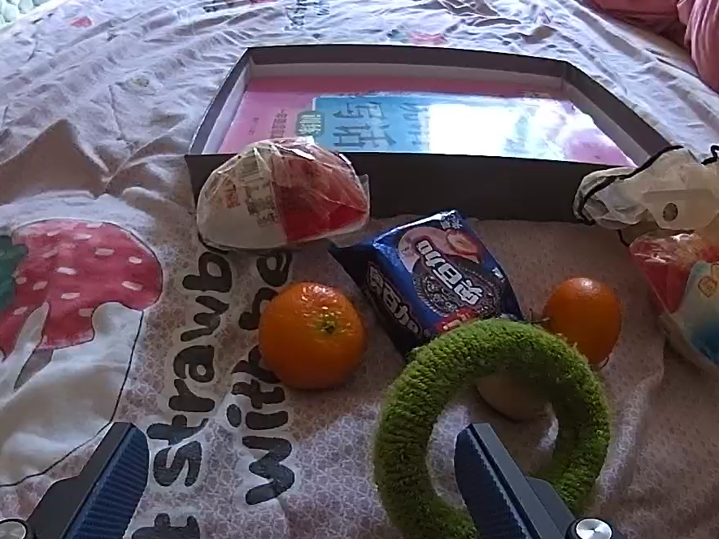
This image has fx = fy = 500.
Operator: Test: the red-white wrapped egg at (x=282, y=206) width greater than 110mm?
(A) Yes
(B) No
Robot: B
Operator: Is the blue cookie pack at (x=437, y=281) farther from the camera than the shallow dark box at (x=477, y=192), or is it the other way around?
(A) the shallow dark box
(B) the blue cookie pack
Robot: A
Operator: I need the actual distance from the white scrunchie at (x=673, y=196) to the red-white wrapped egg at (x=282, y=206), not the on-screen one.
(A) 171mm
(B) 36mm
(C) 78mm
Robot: A
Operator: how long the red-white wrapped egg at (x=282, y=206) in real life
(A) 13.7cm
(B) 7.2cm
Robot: B
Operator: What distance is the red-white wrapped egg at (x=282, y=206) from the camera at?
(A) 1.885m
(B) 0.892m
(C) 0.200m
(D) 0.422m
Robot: C
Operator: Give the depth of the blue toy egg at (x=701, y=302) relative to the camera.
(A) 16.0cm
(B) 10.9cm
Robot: A
